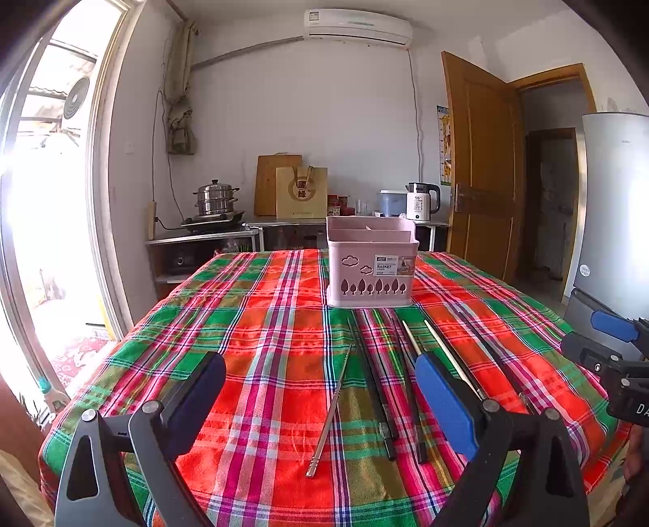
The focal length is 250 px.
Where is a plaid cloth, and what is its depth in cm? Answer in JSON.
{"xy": [253, 308], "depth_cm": 40.0}
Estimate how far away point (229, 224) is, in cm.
131.7
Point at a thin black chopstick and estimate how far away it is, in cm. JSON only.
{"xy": [384, 429], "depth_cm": 18.2}
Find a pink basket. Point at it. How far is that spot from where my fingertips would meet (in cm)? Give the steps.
Where the fingertips would meet: at (321, 348), depth: about 13.1 cm
Pink basket: at (372, 253), depth: about 37.9 cm
Forward = object depth - fingertip depth = 37.9 - 13.1 = 24.8 cm
Right of the fingertips: about 8.0 cm
Down from the fingertips: about -8.1 cm
Straight-line distance = sqrt(forward^2 + right^2 + down^2) = sqrt(24.8^2 + 8.0^2 + (-8.1)^2) = 27.3 cm
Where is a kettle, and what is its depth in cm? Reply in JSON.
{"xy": [417, 200], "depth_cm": 131.1}
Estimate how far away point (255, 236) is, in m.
1.317
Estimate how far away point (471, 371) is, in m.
0.244
